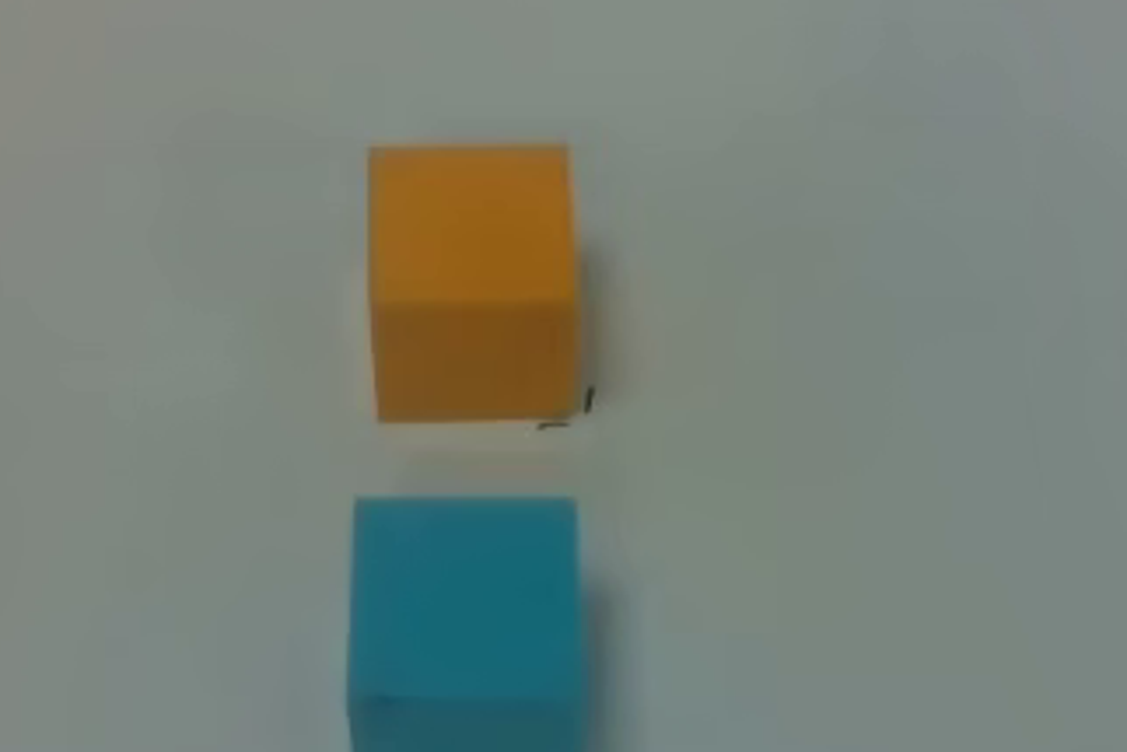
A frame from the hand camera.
**Is the orange cube at [470, 222] more than 3 cm in width? Reply YES or NO.**
YES

**What vertical direction in the picture is the blue matte cube at [463, 585] from the orange cube at [470, 222], up or down?**
down

